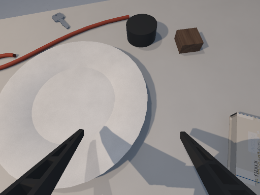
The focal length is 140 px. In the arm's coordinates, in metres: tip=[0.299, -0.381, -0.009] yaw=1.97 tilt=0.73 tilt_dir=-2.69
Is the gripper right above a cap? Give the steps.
Cap: pixel (141, 30)
Where the gripper would land, going straight down: (131, 134)
Error right in the picture ≈ 0.013 m
Error up in the picture ≈ 0.149 m
Picture right, in the arm's axes = (cos(yaw), sin(yaw)) = (cos(1.97), sin(1.97)) = (-0.389, 0.921)
Picture up, in the arm's axes = (-sin(yaw), cos(yaw)) = (-0.921, -0.389)
Move = error right * picture right + error up * picture up = 0.013 * (-0.389, 0.921) + 0.149 * (-0.921, -0.389) = (-0.142, -0.046) m
Target = tip + move = (0.299, -0.381) + (-0.142, -0.046) = (0.157, -0.427) m
Distance to move = sqrt((-0.142)^2 + (-0.046)^2) = 0.149 m
Lined up (within 0.02 m)? 0.149 >= 0.02, so no
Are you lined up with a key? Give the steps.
Key: pixel (59, 19)
Where the gripper would land, going straight down: (131, 134)
Error right in the picture ≈ -0.137 m
Error up in the picture ≈ 0.211 m
Picture right, in the arm's axes = (cos(yaw), sin(yaw)) = (cos(1.97), sin(1.97)) = (-0.389, 0.921)
Picture up, in the arm's axes = (-sin(yaw), cos(yaw)) = (-0.921, -0.389)
Move = error right * picture right + error up * picture up = -0.137 * (-0.389, 0.921) + 0.211 * (-0.921, -0.389) = (-0.141, -0.208) m
Target = tip + move = (0.299, -0.381) + (-0.141, -0.208) = (0.158, -0.589) m
Distance to move = sqrt((-0.141)^2 + (-0.208)^2) = 0.251 m
Lined up (within 0.02 m)? 0.251 >= 0.02, so no
